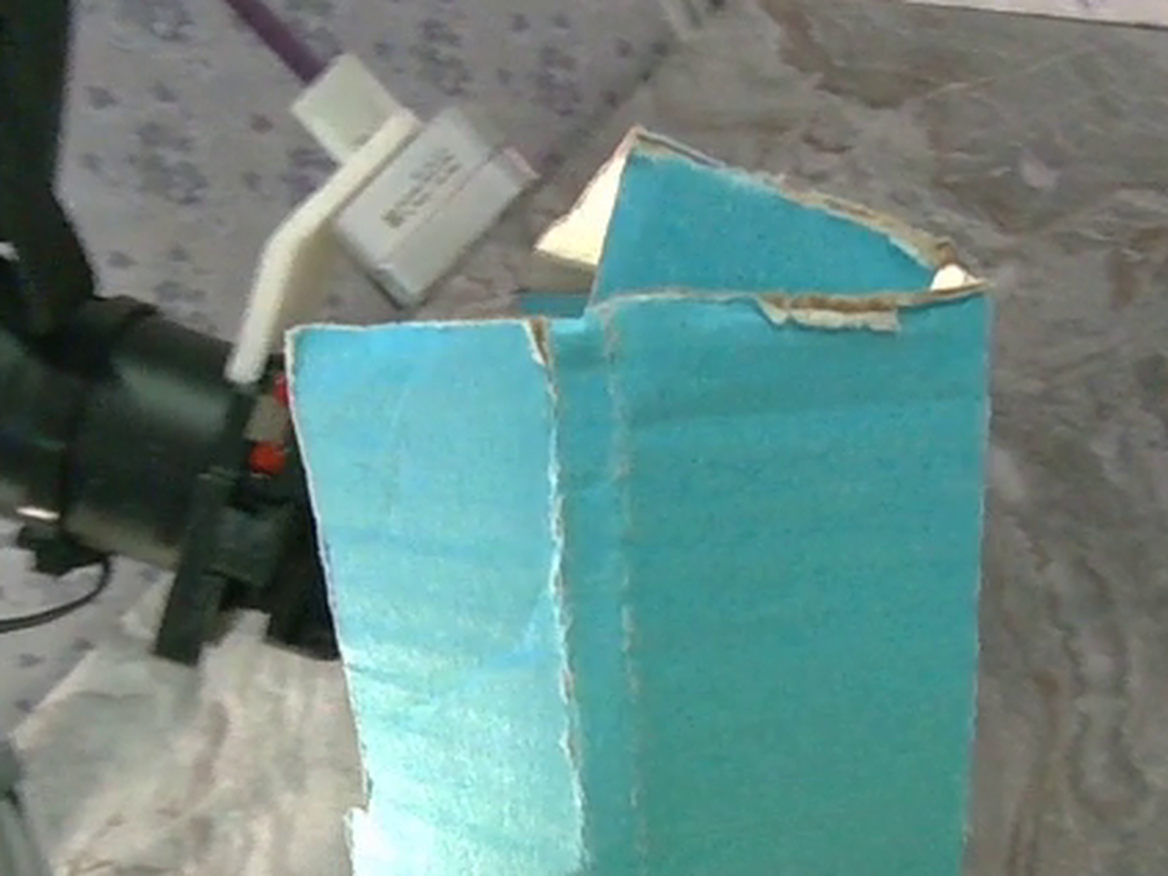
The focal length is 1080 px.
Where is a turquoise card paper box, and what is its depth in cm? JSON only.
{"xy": [651, 541], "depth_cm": 7.6}
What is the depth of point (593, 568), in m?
0.076
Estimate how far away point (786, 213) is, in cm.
8.8
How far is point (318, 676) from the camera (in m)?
0.569
